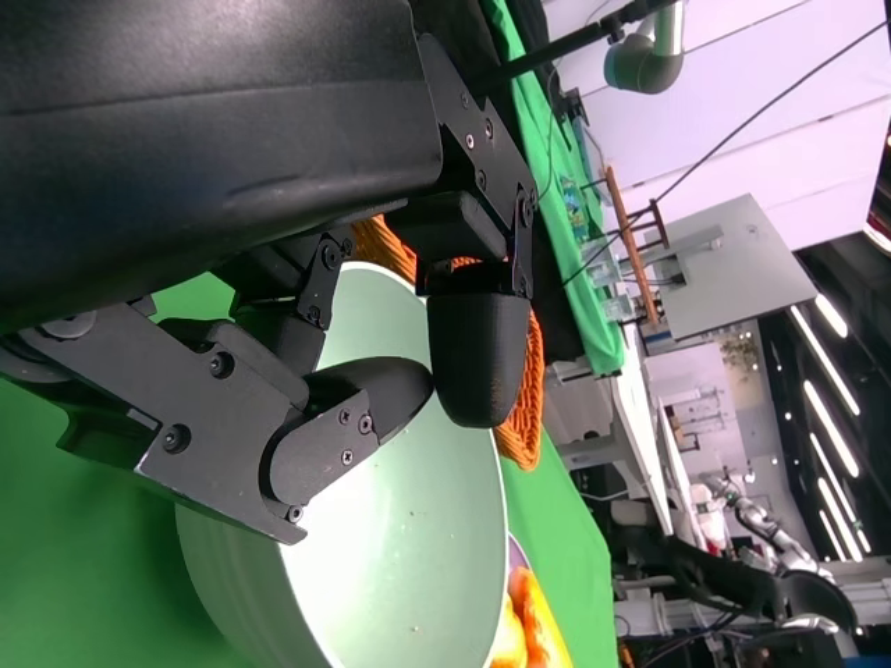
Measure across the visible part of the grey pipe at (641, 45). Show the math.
Physical size ≈ 17.6 cm
Edges: (613, 45), (683, 47)
Size in pixels = √((683 − 613)² + (47 − 45)²) = 70 px
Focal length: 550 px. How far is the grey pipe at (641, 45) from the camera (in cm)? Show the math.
Depth = focal length × physical size / size in pixels = 550 × 17.6 / 70 = 138.3 cm
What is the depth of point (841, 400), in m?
4.530
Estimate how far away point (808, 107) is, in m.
1.749
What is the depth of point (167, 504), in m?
0.238
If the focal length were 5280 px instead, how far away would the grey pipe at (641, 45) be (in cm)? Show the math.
Depth = focal length × physical size / size in pixels = 5280 × 17.6 / 70 = 1327.5 cm
